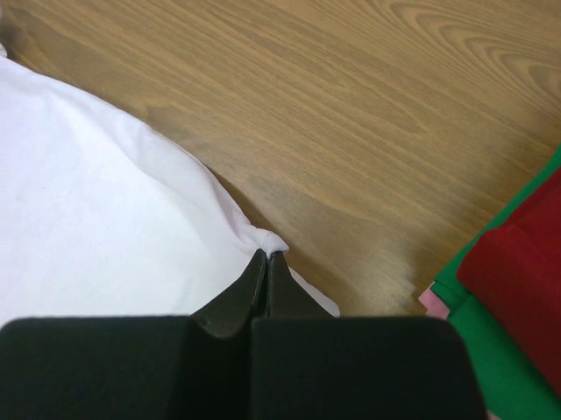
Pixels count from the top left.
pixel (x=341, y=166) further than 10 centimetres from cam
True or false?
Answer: true
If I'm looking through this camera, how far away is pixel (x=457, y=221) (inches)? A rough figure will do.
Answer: 9
